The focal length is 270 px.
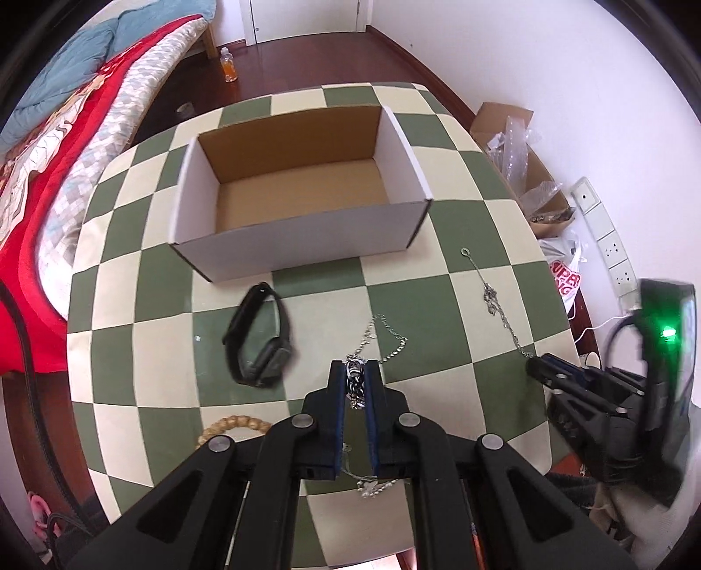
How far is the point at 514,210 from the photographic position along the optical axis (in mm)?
249

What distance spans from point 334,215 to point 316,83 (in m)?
1.257

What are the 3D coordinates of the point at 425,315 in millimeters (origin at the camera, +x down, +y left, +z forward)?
(14, -57, 206)

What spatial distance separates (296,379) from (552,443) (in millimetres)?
244

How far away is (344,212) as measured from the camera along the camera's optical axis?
15.5 cm

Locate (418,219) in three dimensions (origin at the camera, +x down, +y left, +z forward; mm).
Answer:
(-54, -46, 178)

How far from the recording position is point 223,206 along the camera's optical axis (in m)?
0.225

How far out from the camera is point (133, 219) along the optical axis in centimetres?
22.0

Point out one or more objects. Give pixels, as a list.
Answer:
- chunky chain (355,386)

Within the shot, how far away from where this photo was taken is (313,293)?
0.207 metres

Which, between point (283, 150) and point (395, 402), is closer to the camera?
point (395, 402)

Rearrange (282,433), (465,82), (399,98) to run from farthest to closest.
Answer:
(465,82)
(399,98)
(282,433)

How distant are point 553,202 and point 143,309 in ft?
2.990

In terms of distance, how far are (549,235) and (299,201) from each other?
2.226 ft

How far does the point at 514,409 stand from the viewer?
0.185 m

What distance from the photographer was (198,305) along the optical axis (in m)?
0.198

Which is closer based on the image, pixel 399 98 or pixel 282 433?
pixel 282 433

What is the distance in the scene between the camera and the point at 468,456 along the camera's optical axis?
5.6 centimetres
